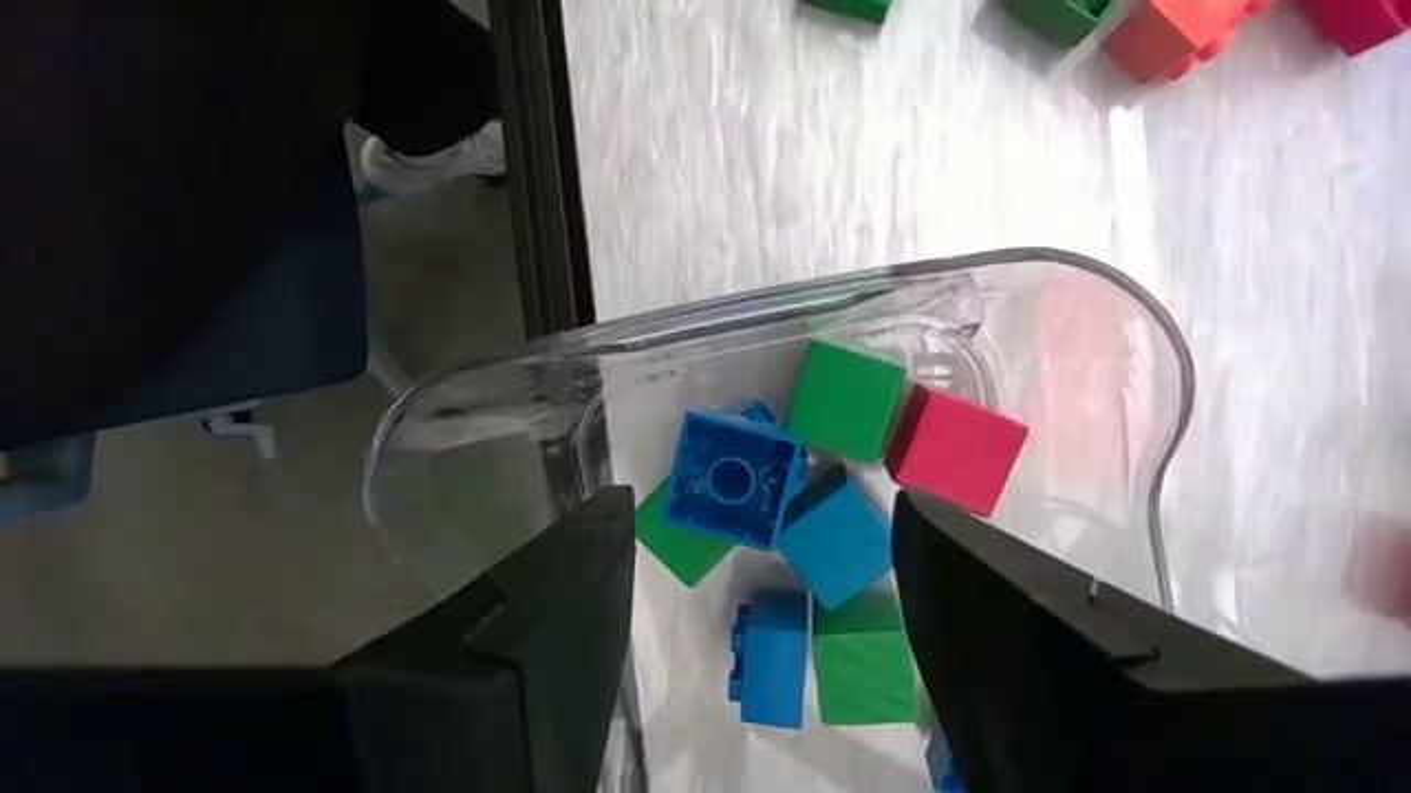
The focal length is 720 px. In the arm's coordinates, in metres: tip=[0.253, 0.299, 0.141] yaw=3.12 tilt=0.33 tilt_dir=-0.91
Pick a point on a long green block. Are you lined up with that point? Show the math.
Long green block: at (849, 386)
Where the gripper would land: (817, 424)
Offset right in the picture ≈ 0.009 m
Offset up in the picture ≈ 0.011 m
Picture right, in the arm's axes = (cos(yaw), sin(yaw)) = (cos(3.12), sin(3.12)) = (-1.000, 0.022)
Picture up, in the arm's axes = (-sin(yaw), cos(yaw)) = (-0.022, -1.000)
Move = offset right × picture right + offset up × picture up = 0.009 × (-1.000, 0.022) + 0.011 × (-0.022, -1.000) = (-0.009, -0.011) m
Target = tip + move = (0.253, 0.299) + (-0.009, -0.011) = (0.244, 0.288) m
Distance to move = √((-0.009)² + (-0.011)²) = 0.014 m
Lined up (within 0.02 m)? 0.014 < 0.02, so yes
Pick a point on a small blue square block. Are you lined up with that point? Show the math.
Small blue square block: at (772, 620)
Where the gripper would land: (817, 424)
Offset right in the picture ≈ -0.014 m
Offset up in the picture ≈ -0.065 m
Picture right, in the arm's axes = (cos(yaw), sin(yaw)) = (cos(3.12), sin(3.12)) = (-1.000, 0.022)
Picture up, in the arm's axes = (-sin(yaw), cos(yaw)) = (-0.022, -1.000)
Move = offset right × picture right + offset up × picture up = -0.014 × (-1.000, 0.022) + (-0.065) × (-0.022, -1.000) = (0.015, 0.065) m
Target = tip + move = (0.253, 0.299) + (0.015, 0.065) = (0.268, 0.364) m
Distance to move = √(0.015² + 0.065²) = 0.067 m
Lined up (within 0.02 m)? 0.067 ≥ 0.02, so no
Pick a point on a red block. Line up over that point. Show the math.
Red block: at (957, 441)
Where the gripper would land: (817, 424)
Offset right in the picture ≈ 0.041 m
Offset up in the picture ≈ -0.005 m
Picture right, in the arm's axes = (cos(yaw), sin(yaw)) = (cos(3.12), sin(3.12)) = (-1.000, 0.022)
Picture up, in the arm's axes = (-sin(yaw), cos(yaw)) = (-0.022, -1.000)
Move = offset right × picture right + offset up × picture up = 0.041 × (-1.000, 0.022) + (-0.005) × (-0.022, -1.000) = (-0.041, 0.006) m
Target = tip + move = (0.253, 0.299) + (-0.041, 0.006) = (0.212, 0.305) m
Distance to move = √((-0.041)² + 0.006²) = 0.041 m
Lined up already (within 0.02 m)? 0.041 ≥ 0.02, so no
